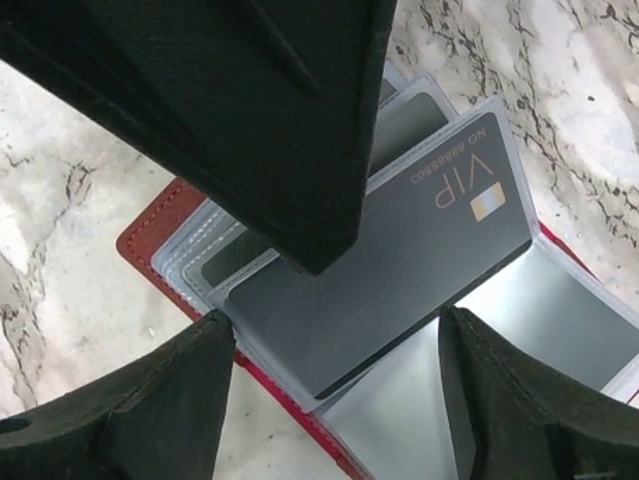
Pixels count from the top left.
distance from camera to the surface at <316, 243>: 10.3 cm
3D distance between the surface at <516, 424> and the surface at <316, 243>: 4.7 cm
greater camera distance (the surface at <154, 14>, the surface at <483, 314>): The surface at <483, 314>
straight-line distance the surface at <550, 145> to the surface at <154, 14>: 14.9 cm
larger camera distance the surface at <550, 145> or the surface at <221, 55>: The surface at <550, 145>
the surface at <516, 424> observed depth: 8.4 cm
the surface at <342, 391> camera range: 16.9 cm
